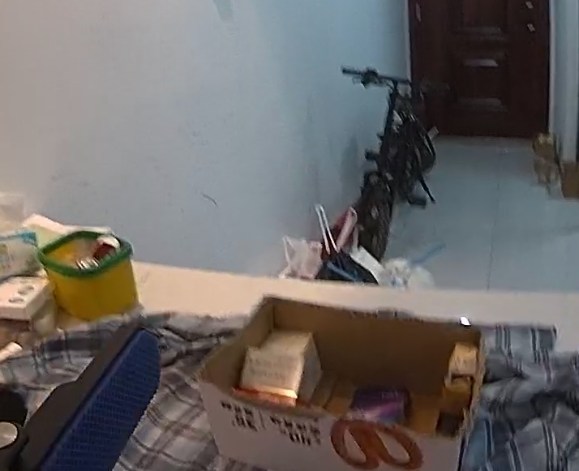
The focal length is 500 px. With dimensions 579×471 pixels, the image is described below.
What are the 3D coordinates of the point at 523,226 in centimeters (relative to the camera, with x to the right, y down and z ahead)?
(123.8, -3.1, 245.0)

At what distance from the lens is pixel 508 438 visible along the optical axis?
14.79 inches

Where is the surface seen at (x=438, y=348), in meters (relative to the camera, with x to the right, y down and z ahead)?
(0.127, 0.102, 0.416)

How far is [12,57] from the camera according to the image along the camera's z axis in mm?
802

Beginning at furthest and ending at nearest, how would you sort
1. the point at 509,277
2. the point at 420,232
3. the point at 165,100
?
the point at 420,232
the point at 509,277
the point at 165,100

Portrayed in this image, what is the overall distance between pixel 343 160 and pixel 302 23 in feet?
2.733

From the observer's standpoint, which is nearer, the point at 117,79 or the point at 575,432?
the point at 575,432

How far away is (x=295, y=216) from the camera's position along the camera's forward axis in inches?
81.97

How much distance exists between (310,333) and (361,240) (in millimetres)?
1655

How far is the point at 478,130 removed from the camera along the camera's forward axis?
399.4 cm

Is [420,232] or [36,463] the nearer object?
[36,463]

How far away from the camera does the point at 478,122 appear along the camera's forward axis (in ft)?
13.018

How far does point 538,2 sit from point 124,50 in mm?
3597

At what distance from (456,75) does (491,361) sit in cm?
393.2

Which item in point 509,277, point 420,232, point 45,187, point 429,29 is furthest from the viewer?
point 429,29

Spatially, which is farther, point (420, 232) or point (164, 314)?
point (420, 232)

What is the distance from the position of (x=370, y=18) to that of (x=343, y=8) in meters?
0.529

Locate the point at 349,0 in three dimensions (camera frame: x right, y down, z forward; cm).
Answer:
(30.5, -128.5, 250.7)

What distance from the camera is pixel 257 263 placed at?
1.801 m

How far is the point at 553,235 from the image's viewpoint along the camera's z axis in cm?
232.1

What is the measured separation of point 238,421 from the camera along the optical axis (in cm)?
38.2

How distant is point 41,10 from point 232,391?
33.78 inches

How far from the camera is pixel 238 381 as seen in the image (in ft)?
1.441
